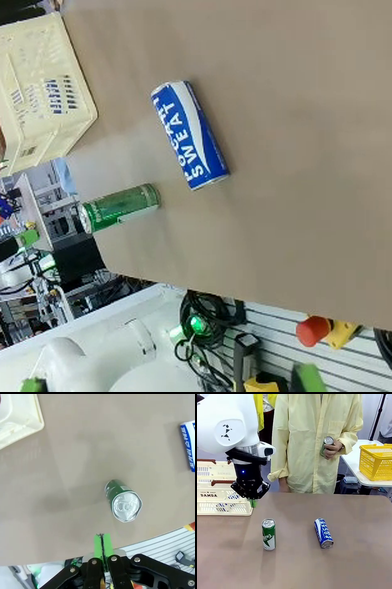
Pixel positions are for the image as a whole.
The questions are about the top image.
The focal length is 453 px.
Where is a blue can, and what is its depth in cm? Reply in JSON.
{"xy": [189, 137], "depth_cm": 51.3}
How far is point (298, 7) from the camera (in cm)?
33.2
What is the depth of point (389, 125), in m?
0.303
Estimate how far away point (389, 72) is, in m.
0.284
